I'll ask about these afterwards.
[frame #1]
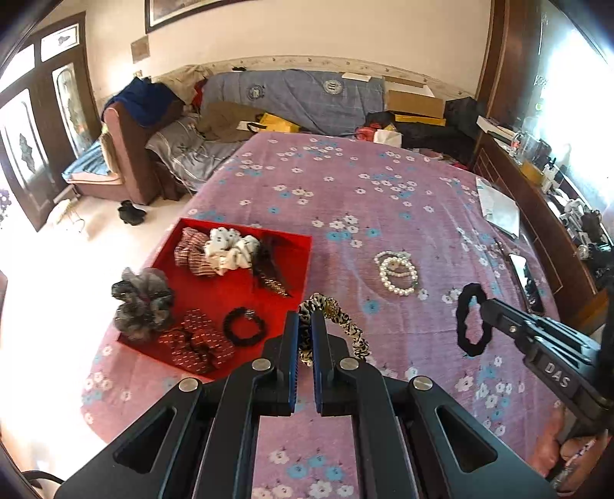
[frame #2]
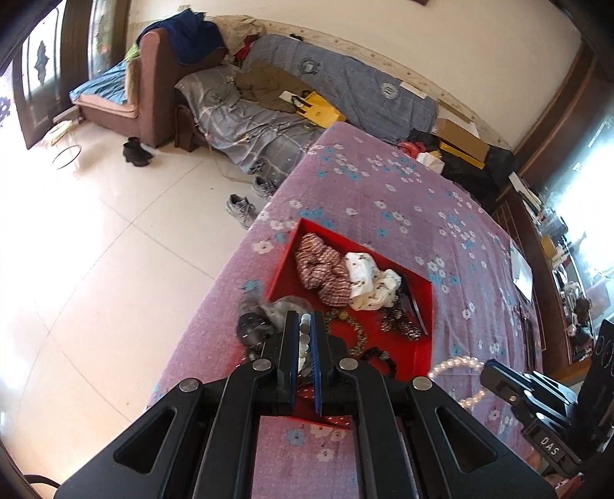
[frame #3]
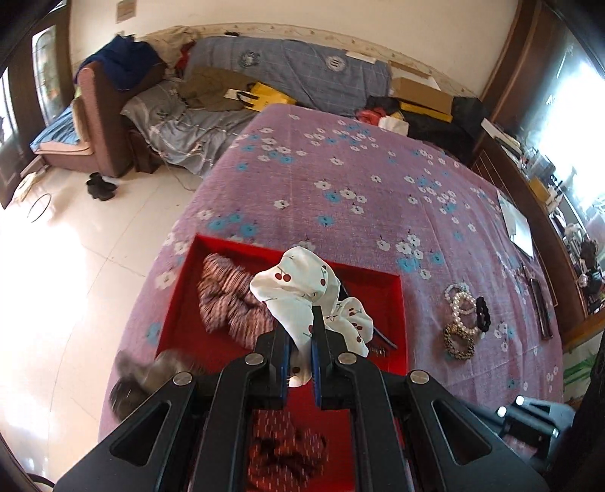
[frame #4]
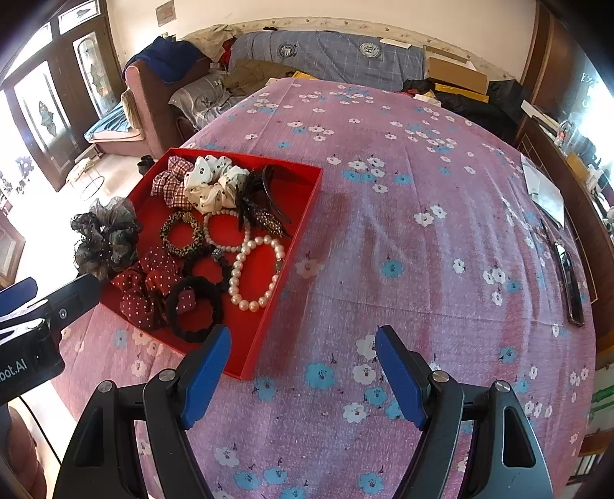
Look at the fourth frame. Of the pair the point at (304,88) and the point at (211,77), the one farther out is the point at (211,77).
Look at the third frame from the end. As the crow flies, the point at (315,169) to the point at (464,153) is 4 ft.
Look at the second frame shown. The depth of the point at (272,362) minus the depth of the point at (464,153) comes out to -3 ft.
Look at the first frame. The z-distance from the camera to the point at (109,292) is 4 ft.
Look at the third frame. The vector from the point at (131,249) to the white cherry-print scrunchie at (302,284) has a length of 4 ft.
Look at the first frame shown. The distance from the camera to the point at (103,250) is 4 ft.
